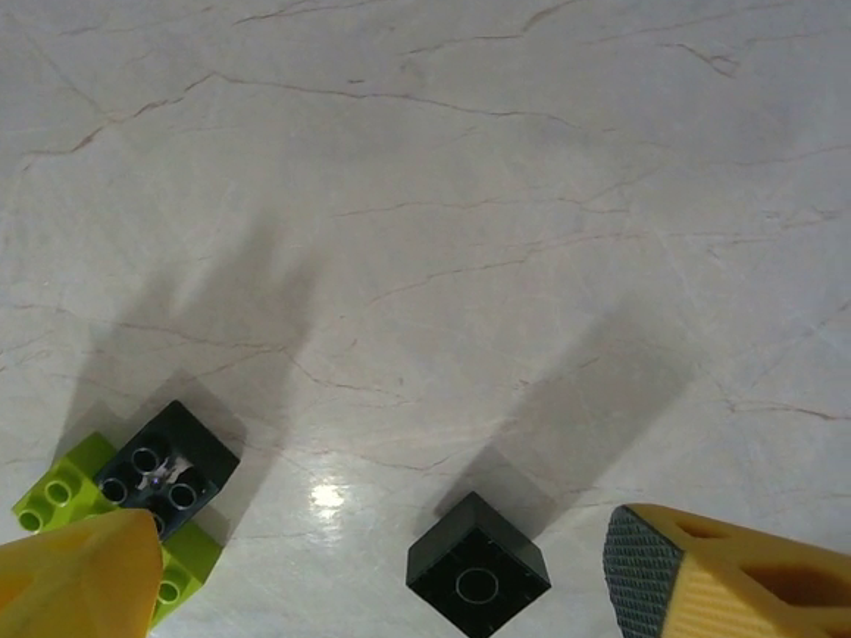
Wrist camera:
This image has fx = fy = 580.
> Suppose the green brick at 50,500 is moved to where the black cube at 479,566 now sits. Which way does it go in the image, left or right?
Right.
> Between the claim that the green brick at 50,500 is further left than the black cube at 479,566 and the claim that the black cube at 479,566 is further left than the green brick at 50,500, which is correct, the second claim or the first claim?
The first claim.
